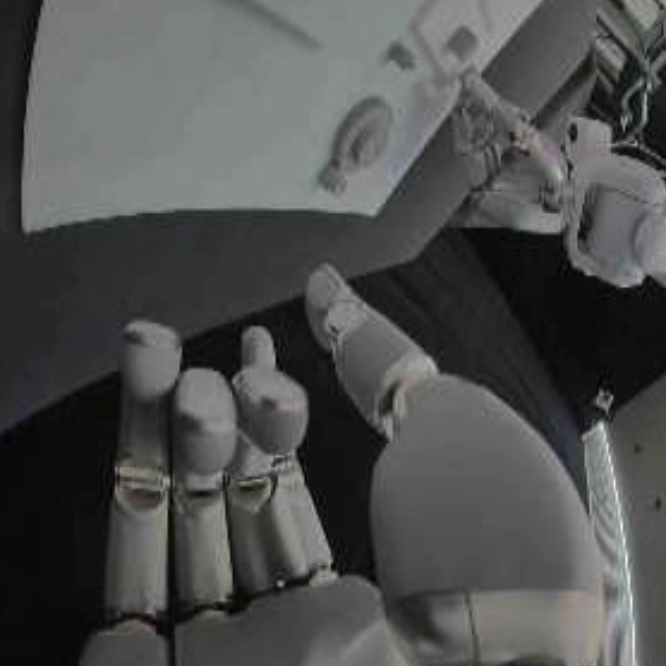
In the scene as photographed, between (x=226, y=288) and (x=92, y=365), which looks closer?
(x=92, y=365)

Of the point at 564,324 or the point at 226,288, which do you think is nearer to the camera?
the point at 226,288

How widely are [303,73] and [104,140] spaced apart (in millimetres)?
119

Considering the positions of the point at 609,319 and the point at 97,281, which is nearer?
the point at 97,281

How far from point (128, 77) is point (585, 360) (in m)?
3.988

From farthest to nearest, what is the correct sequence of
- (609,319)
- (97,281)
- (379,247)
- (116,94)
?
(609,319) → (379,247) → (97,281) → (116,94)

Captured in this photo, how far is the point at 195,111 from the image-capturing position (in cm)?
15.1

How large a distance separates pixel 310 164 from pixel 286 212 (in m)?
0.048

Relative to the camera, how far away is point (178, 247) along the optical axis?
0.219 metres

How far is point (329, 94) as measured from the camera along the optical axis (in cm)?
21.2

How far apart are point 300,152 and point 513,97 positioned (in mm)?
447

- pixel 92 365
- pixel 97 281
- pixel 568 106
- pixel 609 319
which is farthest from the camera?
pixel 609 319

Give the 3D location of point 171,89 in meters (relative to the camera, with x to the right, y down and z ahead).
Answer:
(-0.077, -0.097, 0.132)

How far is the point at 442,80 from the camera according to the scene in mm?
287

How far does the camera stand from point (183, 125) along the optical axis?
0.499ft

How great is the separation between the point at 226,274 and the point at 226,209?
7.1 cm

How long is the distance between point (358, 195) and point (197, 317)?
20.5 cm

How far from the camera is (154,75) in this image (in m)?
0.121

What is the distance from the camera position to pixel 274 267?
35.3 cm

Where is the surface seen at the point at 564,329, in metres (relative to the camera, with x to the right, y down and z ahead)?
(2.461, -0.110, 2.965)

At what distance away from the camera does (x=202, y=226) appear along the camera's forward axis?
224mm

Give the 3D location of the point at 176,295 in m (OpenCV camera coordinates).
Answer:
(-0.131, -0.028, 0.255)

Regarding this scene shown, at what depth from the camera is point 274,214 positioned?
0.281 m
